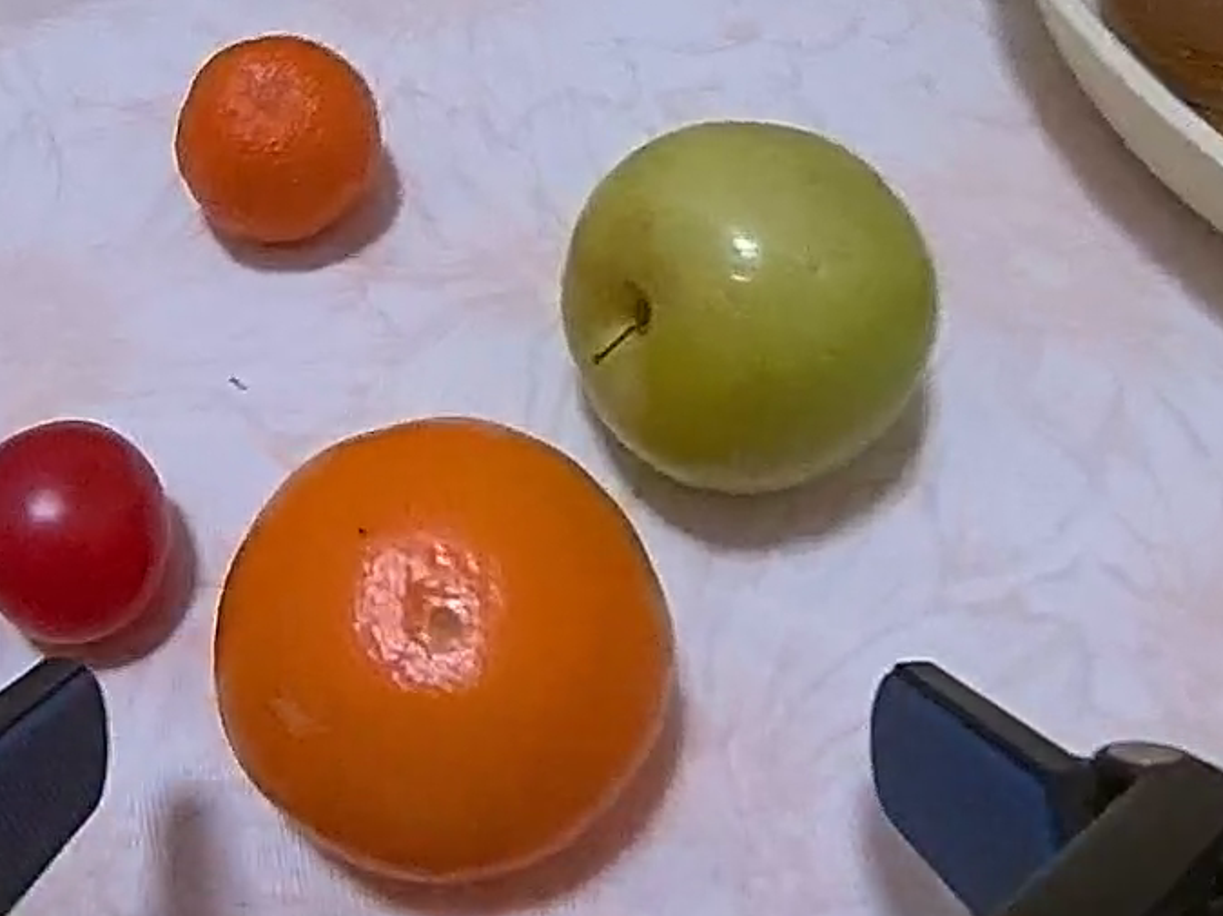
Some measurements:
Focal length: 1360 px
1. If columns are counted from the image's right edge, is the green apple's column number minus the small mandarin seen at [278, 138]'s positive or negative?
negative
2. If I put my fingers on the right side of the green apple, from the camera's view, are they between the green apple and the small mandarin seen at [278, 138]?
no
